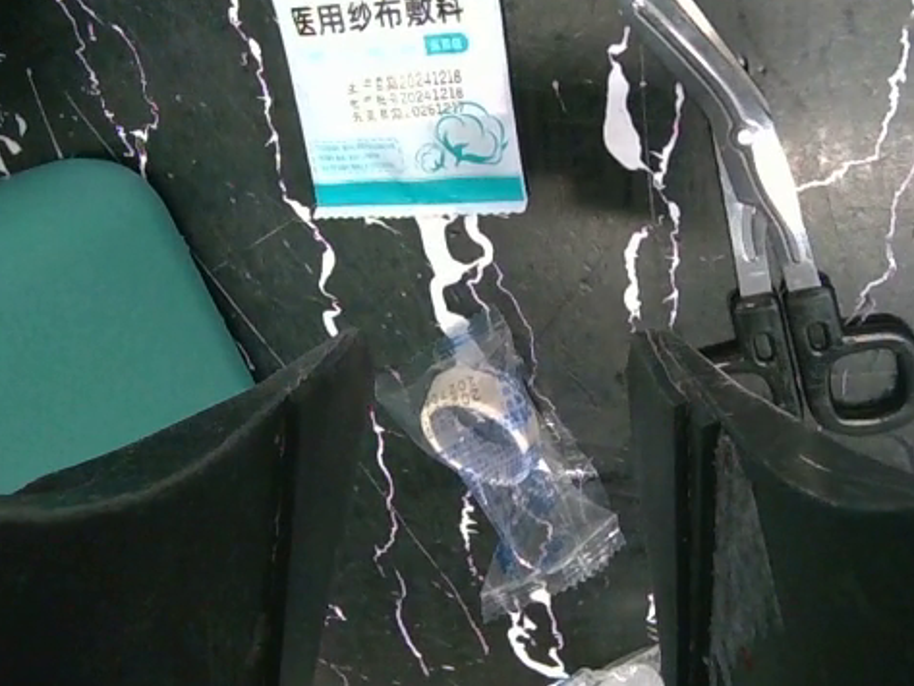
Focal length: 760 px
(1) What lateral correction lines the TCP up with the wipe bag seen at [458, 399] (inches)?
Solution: left by 0.5
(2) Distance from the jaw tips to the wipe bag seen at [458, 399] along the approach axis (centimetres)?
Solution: 2.1
